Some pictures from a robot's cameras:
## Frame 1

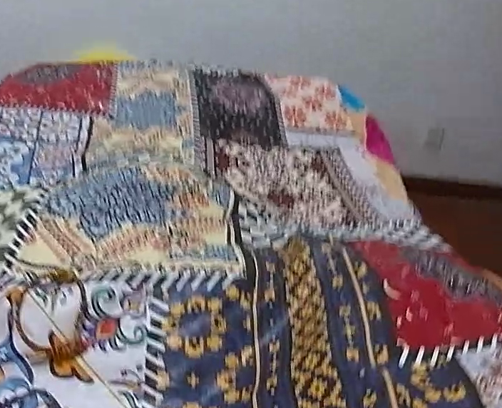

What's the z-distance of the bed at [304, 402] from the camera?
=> Approx. 20.7 cm
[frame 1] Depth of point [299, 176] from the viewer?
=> Approx. 65.3 cm
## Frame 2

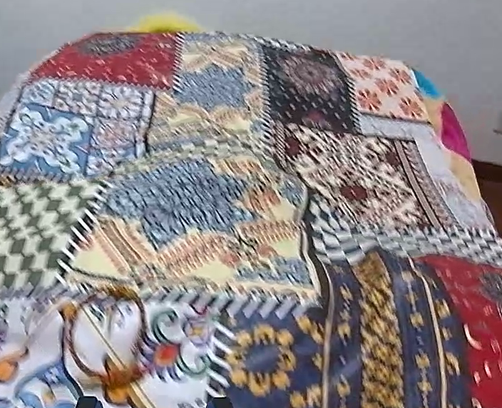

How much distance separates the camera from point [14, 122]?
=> Approx. 56.2 cm
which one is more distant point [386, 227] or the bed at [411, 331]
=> Point [386, 227]
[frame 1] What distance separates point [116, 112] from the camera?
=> Approx. 70.5 cm
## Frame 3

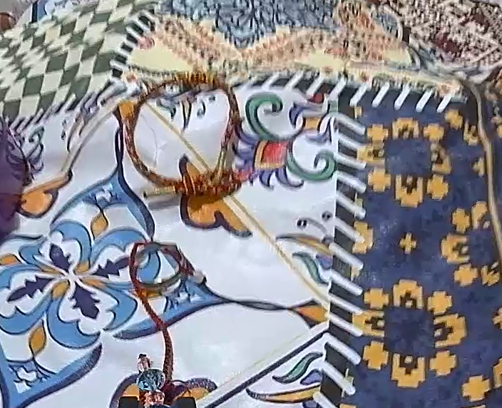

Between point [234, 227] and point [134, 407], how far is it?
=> Approx. 8.6 cm
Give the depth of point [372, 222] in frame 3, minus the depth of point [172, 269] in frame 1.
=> -12.8 cm
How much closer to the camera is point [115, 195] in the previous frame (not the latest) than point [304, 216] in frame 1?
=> 23.1 cm
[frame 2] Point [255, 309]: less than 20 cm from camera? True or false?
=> False
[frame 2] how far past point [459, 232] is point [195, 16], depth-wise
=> Approx. 89.6 cm
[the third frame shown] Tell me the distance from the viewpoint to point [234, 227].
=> Approx. 17.3 cm
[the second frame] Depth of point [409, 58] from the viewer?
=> Approx. 142.6 cm
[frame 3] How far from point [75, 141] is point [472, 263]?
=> Approx. 18.6 cm
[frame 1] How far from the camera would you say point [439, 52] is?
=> Approx. 151.8 cm
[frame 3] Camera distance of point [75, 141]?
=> Approx. 20.6 cm
